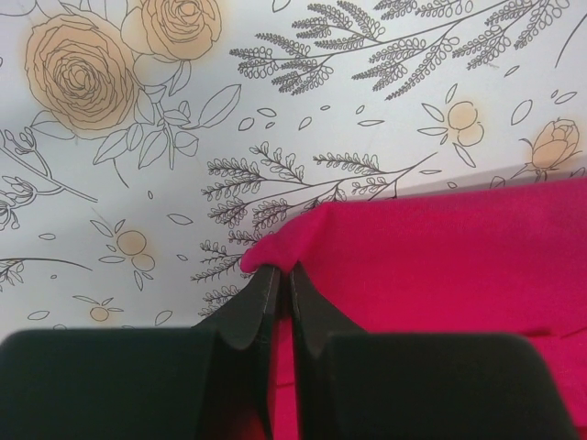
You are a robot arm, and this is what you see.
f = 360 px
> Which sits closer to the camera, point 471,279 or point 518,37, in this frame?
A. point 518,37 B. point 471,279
A.
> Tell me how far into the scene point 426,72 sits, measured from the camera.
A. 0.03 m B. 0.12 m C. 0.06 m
B.
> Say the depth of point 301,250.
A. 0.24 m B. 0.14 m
B.
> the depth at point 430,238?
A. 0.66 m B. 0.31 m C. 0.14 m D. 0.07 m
C.
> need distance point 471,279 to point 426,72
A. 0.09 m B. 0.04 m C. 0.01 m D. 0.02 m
A.
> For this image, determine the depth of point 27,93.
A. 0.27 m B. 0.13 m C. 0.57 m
B.
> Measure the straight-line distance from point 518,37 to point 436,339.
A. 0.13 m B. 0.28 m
A.
